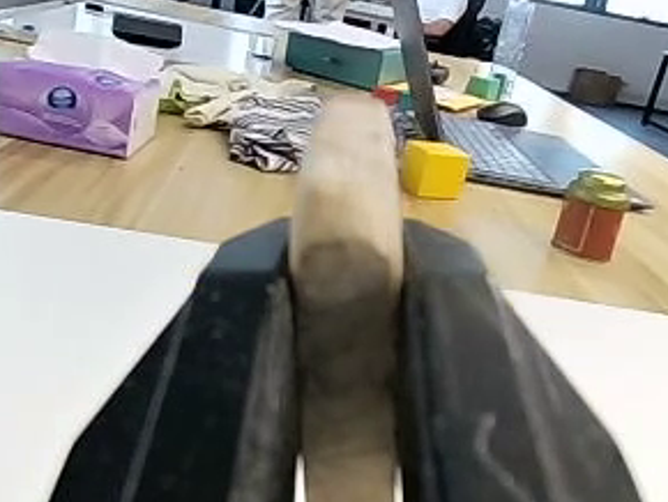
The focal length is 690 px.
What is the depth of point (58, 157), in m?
0.566
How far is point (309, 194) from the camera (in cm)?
8.4
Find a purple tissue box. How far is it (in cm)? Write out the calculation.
Pixel: (51, 104)
Opposite edges: (66, 145), (80, 68)
Apparent size = √((80 - 66)² + (145 - 68)²) = 78 px
Physical size ≈ 6.8 cm
Distance = focal length × physical size / apparent size = 690 × 6.8 / 78 = 60.2 cm
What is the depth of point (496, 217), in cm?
63.5
